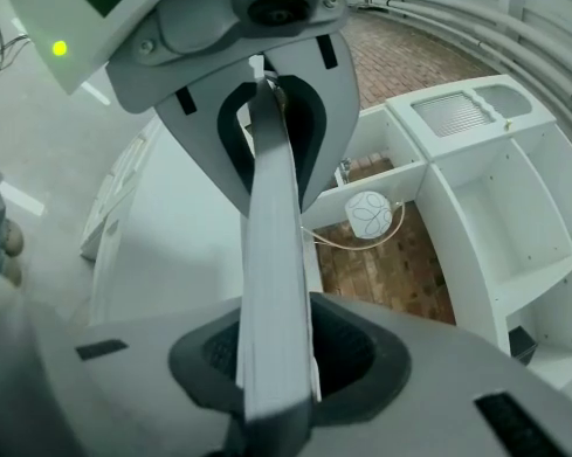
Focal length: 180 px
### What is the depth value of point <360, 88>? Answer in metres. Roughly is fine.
about 0.94 metres

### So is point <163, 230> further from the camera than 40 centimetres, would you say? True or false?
false

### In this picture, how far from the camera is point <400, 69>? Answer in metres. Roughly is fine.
about 0.84 metres

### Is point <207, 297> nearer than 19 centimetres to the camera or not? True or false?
false

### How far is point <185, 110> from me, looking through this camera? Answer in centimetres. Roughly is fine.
about 6 centimetres

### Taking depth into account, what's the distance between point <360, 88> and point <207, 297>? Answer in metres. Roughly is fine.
about 1.43 metres

